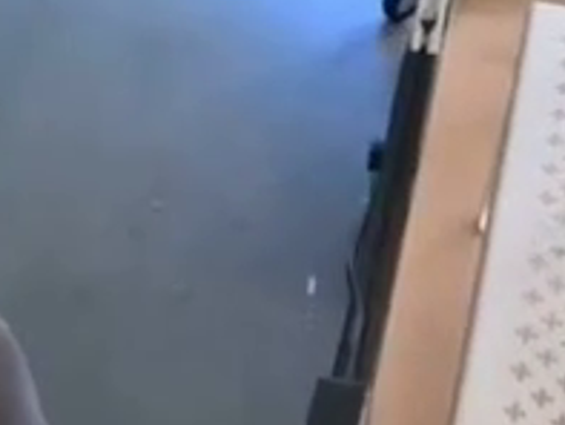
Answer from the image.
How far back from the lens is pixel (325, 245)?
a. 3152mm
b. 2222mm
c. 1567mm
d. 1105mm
c
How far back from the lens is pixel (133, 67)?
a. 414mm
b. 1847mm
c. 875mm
b
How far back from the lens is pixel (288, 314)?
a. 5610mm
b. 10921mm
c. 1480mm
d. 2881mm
c
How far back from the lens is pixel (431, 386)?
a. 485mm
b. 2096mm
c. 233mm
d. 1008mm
a
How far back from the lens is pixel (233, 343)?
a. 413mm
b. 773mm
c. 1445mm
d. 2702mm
c
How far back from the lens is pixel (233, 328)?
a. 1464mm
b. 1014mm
a
